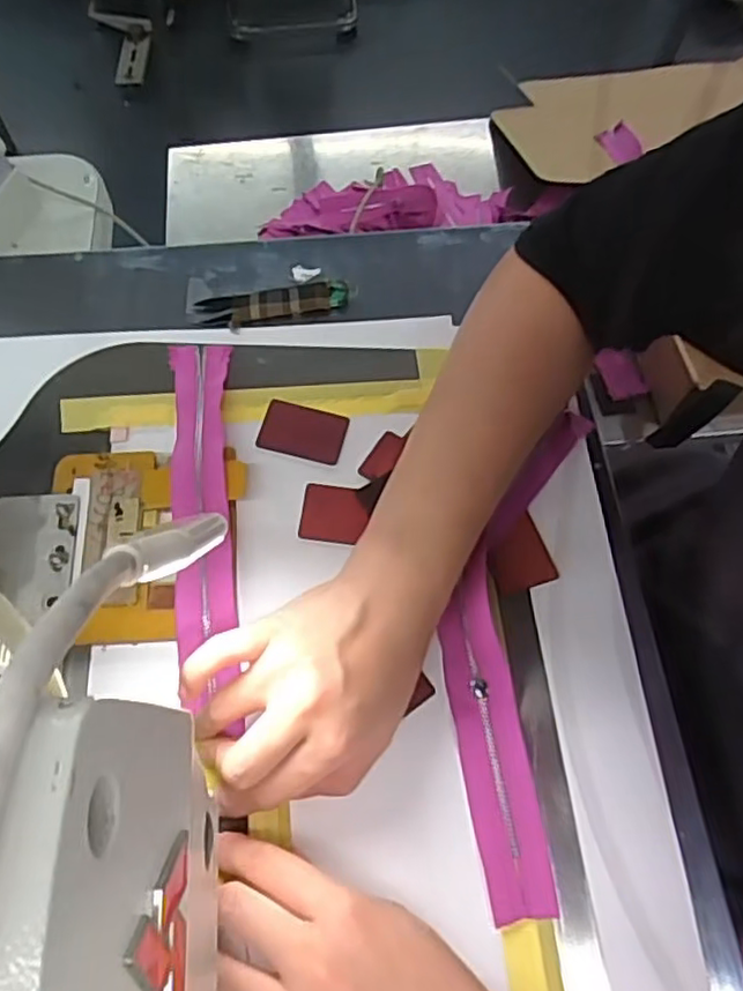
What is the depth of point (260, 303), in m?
0.50
